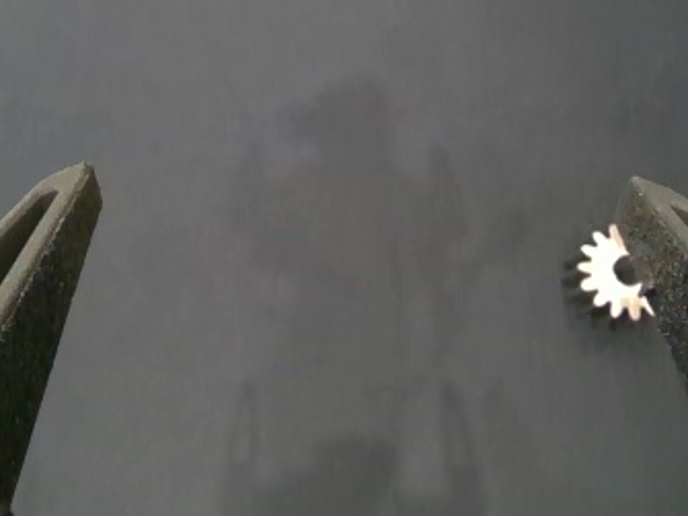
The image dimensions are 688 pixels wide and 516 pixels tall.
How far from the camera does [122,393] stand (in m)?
0.371

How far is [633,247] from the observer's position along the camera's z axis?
126 mm

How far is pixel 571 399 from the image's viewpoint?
0.367 meters

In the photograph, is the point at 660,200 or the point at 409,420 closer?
the point at 660,200

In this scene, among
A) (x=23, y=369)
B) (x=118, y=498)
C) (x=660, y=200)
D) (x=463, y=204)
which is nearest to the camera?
(x=23, y=369)

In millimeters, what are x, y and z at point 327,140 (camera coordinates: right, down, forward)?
(-10, -72, 404)

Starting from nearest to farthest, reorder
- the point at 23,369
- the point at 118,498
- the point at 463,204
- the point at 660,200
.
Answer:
the point at 23,369 → the point at 660,200 → the point at 118,498 → the point at 463,204

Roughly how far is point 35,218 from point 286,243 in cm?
28.8

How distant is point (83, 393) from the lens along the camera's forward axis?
0.372 metres

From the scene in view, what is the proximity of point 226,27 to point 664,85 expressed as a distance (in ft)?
0.899

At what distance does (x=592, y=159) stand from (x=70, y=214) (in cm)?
35.2

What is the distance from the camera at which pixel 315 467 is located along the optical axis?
0.362 m

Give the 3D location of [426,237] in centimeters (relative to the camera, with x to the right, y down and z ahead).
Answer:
(4.7, -1.2, 38.9)

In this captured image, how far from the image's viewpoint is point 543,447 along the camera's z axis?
36.2 centimetres

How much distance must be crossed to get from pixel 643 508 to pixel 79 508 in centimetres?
29.4

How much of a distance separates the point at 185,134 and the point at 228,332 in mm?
126

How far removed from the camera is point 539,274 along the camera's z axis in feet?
1.254

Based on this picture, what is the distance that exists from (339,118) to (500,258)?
0.127 meters

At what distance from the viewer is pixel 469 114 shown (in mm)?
406

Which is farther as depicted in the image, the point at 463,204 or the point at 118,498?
the point at 463,204

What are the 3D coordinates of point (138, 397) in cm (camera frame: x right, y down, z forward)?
(-11.5, 7.8, 37.1)

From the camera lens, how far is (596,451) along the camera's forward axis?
1.185ft

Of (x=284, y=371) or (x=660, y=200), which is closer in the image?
(x=660, y=200)
